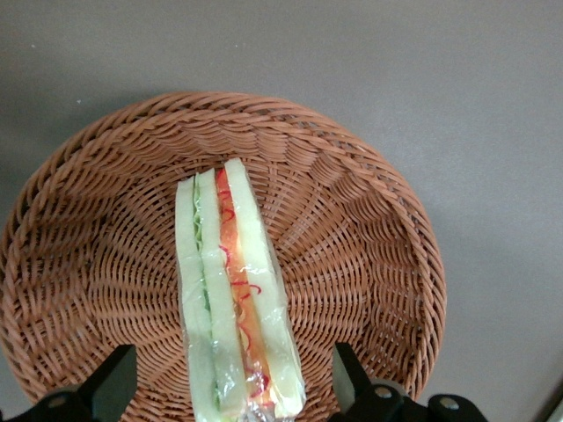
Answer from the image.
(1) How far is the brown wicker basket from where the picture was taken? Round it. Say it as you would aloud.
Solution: twenty-five centimetres
